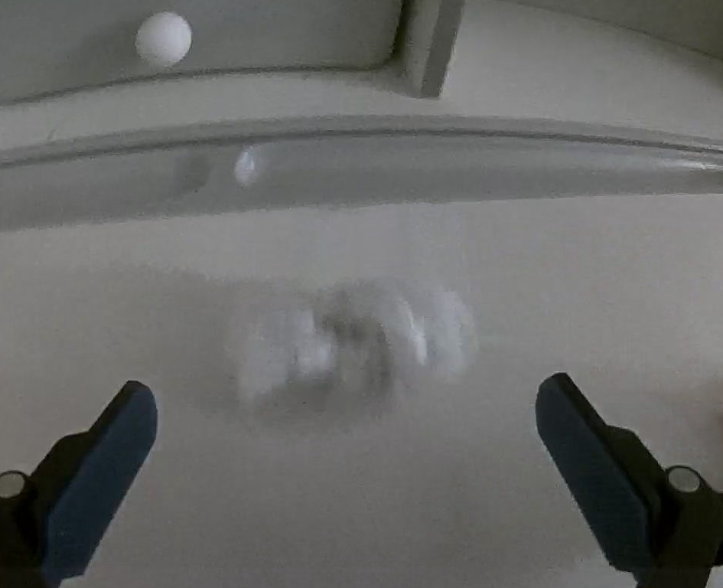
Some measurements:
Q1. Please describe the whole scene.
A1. Two dark gripper fingers point in over a plain pale surface, with a blurry, clear, shiny-looking shape between them. Farther back, a curved grey band crosses the view, and there is a round white object in the top left corner.

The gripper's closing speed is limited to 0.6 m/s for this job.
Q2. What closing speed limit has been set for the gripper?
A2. The gripper's closing speed limit is 0.6 m/s.

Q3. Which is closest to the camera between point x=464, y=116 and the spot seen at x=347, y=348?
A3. spot seen at x=347, y=348

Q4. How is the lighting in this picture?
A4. Dim and greyish

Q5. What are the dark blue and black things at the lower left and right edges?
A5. Gripper fingers

